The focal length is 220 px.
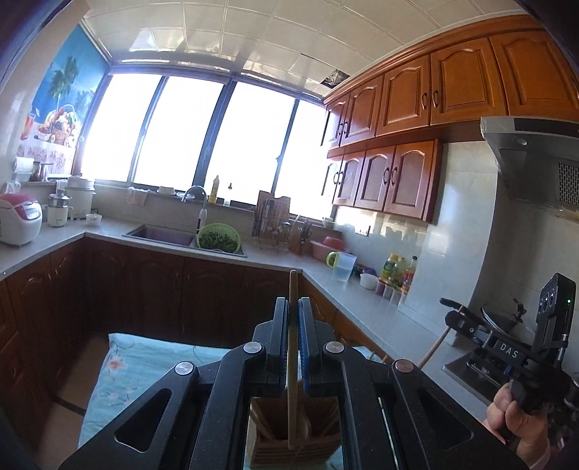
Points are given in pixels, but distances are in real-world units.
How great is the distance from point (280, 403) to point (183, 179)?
1.875 meters

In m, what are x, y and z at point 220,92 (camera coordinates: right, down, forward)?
(-0.656, -1.412, 1.580)

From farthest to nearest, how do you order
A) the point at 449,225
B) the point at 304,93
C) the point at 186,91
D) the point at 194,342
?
the point at 304,93 > the point at 186,91 > the point at 194,342 > the point at 449,225

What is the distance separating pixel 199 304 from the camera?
1234mm

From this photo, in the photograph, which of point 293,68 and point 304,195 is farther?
point 304,195

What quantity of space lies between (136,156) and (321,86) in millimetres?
1739

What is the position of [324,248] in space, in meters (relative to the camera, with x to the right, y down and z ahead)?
(0.237, 0.007, 1.667)

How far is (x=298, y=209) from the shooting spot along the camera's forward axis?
2.065m

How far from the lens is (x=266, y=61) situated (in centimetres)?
131.9

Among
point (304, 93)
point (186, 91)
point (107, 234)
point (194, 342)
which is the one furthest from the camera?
point (304, 93)

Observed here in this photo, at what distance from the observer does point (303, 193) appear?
6.749 feet

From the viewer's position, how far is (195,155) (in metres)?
1.669

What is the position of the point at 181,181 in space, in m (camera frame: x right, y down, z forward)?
(-0.955, -0.570, 1.682)

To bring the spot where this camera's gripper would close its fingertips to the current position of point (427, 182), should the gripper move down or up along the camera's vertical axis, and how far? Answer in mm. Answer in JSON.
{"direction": "up", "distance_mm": 345}

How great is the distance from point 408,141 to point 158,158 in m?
1.896

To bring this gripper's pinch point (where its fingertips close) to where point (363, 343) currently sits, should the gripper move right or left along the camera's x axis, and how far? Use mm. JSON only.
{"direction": "right", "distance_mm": 270}

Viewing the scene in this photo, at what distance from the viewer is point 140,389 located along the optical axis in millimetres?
303

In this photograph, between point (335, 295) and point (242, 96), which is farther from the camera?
point (242, 96)

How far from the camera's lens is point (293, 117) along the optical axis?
1849 mm

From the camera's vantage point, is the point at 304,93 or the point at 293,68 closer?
the point at 293,68

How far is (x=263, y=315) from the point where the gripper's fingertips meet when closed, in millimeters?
1338

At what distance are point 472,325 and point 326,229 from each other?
74.59 inches

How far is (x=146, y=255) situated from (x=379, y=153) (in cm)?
152.9

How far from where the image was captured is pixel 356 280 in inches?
55.73

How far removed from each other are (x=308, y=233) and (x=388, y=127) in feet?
3.280

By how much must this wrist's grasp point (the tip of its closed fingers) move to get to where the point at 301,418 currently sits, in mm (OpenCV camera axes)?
(12, 210, 121)

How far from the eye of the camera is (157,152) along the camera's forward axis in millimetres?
1545
